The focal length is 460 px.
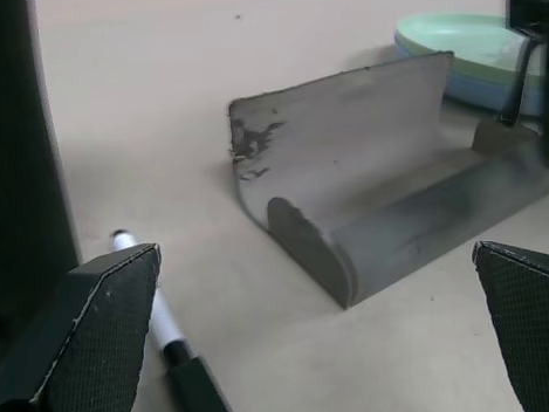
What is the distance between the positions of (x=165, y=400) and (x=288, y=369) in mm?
44

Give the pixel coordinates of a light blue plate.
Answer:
[488, 71]

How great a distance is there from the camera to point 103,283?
2.92 inches

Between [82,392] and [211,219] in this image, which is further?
[211,219]

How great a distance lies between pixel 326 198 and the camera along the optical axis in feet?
0.766

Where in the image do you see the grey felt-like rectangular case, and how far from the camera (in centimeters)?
(393, 189), 24.4 centimeters

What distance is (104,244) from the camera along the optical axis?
0.213 metres

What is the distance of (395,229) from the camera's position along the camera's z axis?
7.12 inches

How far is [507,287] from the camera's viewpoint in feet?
0.293

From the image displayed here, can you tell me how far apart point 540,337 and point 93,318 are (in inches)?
2.86

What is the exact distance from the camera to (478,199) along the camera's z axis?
8.13 inches

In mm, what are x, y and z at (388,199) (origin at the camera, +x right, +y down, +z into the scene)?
(58, -3, 235)

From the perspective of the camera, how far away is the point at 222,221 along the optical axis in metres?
0.232

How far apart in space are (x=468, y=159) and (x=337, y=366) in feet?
0.546

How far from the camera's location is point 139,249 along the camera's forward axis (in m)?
0.097

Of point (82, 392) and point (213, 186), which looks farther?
point (213, 186)

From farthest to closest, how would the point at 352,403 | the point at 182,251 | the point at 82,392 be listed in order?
the point at 182,251 > the point at 352,403 > the point at 82,392

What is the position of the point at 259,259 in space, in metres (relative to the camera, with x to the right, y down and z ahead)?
(-0.007, 0.024, 0.208)
